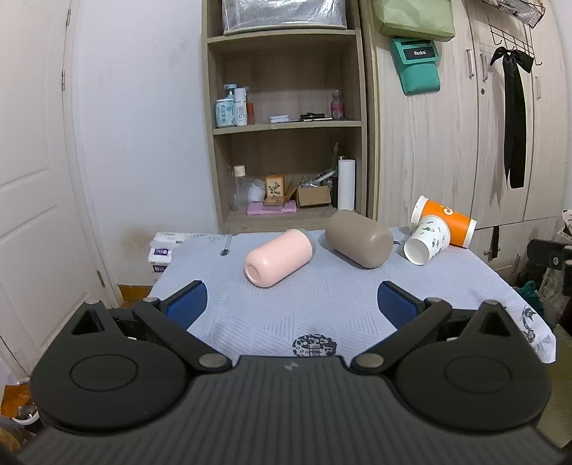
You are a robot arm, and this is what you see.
**Question:** Where along the depth axis is the surface at (212,247), counting from the camera?
**Answer:** 53.2 centimetres

**Question:** I'd like the distance from the camera to the taupe cup at (358,238).
**Answer:** 41.6 centimetres

**Question:** What's the camera depth reading for the orange paper cup at (449,220)?
**Answer:** 46.4 centimetres

**Question:** Depth reading at the pink cup at (278,258)?
**Answer:** 39.1 centimetres

**Question:** For my depth test, please say which of the white leaf-print paper cup at (427,240) and the cloth-covered table at (321,307) is the farther object.
**Answer:** the white leaf-print paper cup

